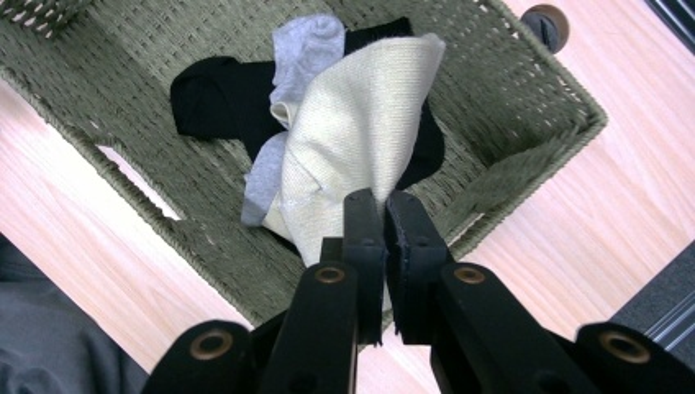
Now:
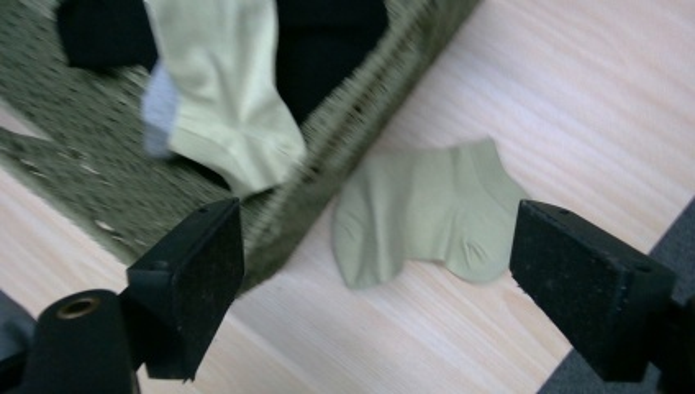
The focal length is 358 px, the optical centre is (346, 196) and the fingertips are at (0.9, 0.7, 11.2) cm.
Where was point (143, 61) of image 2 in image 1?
[243, 139]
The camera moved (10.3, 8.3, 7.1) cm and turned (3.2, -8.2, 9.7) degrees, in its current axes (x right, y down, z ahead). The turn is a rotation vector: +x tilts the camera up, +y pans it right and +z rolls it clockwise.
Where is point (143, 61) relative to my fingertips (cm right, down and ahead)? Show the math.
Same point in image 1: (243, 139)
Lens distortion: small
Without the rotation = (243, 139) rotated by (-3.2, 8.2, -9.7) degrees = (291, 174)
Disparity in x = 291 − 143 = 148 px
Pixels from centre = 291 − 346 = -55 px
Depth = (focal length × move right − pixels from centre × move ahead) / disparity = (358 × 10.3 − (-55) × 7.1) / 148 = (3687.4 − (-390.5)) / 148 = 4077.9 / 148 = 27.6 cm
Right of the camera ≈ -15.9 cm
Down from the camera ≈ -10.5 cm
From the fingertips = (right, down, depth) − fingertips = (-15.9, -10.5, 27.6) − (0.9, 0.7, 11.2) = (-16.8, -11.2, 16.4) cm
If I closed now, would that point be between the fingertips? no
